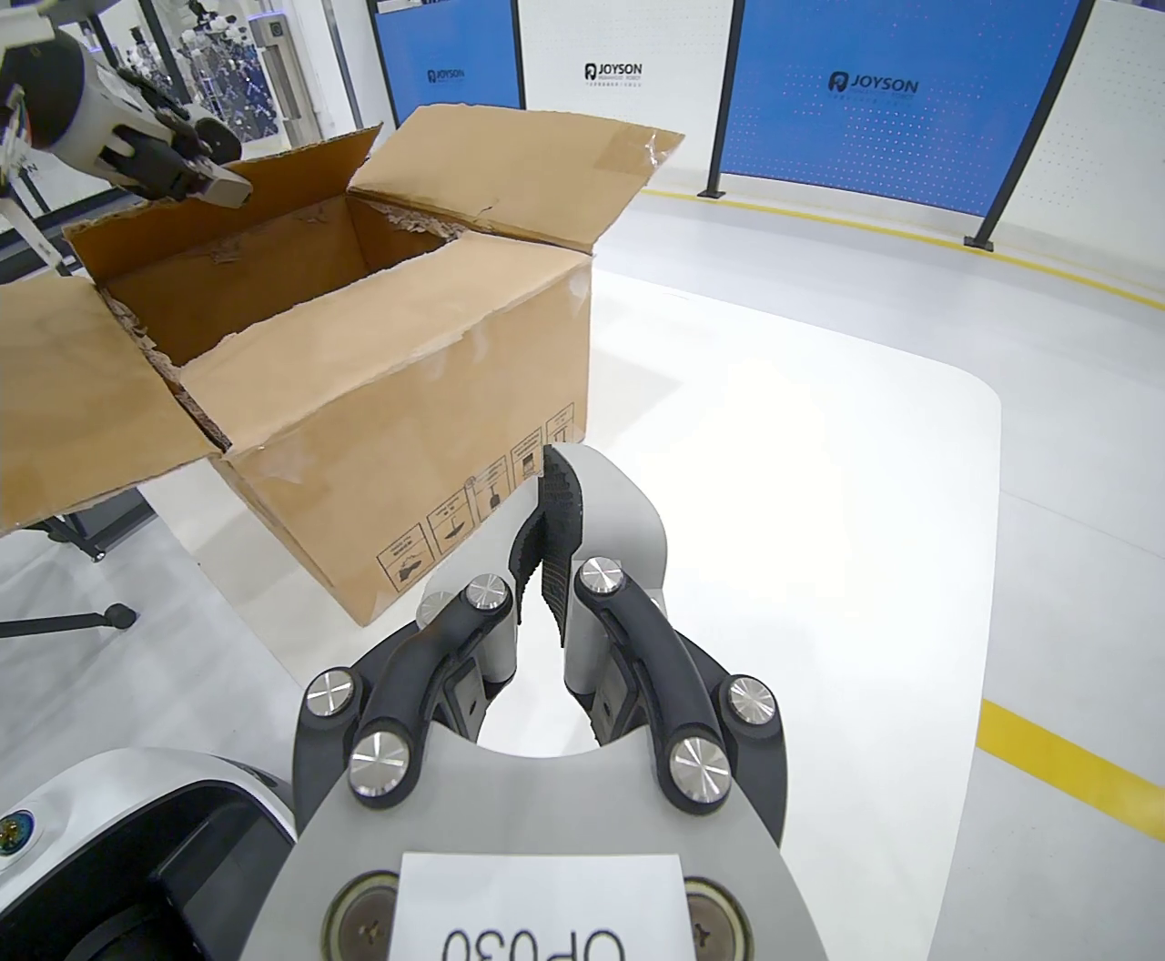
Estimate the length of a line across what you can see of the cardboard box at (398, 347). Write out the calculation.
Real size ~ 34.6 cm
Opposite edges: (85, 265), (585, 396)
Size in the image = sqrt((585 - 85)**2 + (396 - 265)**2) = 517 px
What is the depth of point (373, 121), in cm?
346.7
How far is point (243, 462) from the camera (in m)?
0.174
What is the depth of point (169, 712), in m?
0.871
